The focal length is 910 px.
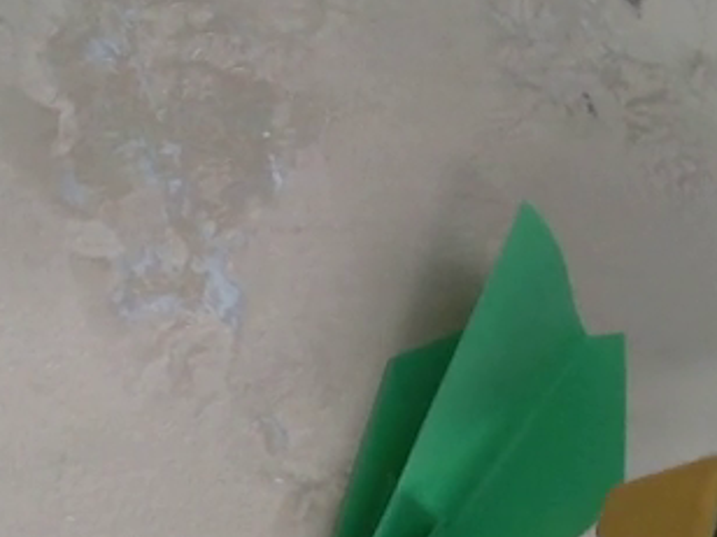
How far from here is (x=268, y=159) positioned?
0.274 m

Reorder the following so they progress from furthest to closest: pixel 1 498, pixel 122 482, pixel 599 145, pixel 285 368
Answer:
pixel 599 145, pixel 285 368, pixel 122 482, pixel 1 498

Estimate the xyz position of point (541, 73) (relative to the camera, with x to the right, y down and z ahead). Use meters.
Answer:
(0.071, -0.078, 0.385)

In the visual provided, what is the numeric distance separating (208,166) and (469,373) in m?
0.113

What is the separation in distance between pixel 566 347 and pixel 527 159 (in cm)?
7.4

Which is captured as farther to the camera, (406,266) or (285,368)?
(406,266)

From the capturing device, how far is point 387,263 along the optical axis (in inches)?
12.00

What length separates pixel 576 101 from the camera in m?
0.401

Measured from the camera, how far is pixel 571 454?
340 mm

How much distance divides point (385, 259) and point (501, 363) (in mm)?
56

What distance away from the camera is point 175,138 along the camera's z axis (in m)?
0.250

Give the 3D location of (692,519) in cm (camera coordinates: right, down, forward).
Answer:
(7.6, 5.8, 22.0)

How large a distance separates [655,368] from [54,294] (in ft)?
0.939

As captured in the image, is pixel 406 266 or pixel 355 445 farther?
pixel 406 266

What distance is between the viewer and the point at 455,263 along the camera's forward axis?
329mm

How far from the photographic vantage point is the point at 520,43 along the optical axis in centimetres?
37.7

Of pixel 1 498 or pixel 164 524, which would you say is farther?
pixel 164 524

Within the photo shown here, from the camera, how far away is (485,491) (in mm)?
308

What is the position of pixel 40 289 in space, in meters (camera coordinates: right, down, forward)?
(-0.078, 0.005, 0.214)

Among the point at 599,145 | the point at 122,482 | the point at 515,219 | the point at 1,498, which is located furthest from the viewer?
the point at 599,145

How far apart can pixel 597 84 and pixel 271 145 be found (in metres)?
0.191

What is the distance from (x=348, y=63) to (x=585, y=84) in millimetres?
142

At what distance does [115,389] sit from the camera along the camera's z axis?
0.738 feet
